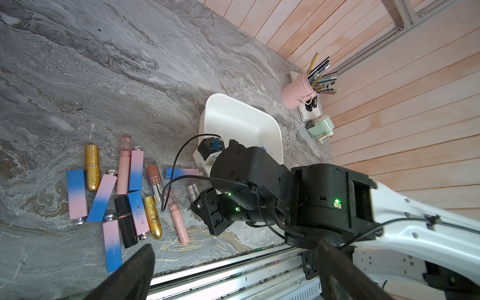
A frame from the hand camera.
Starting from the centre of the picture, which direction leads toward the gold tube seen at 92,167, right or left?

Left.

If the image centre were the origin and the x-axis pointed right, would the gold tube seen at 92,167's x value be negative or positive?

Negative.

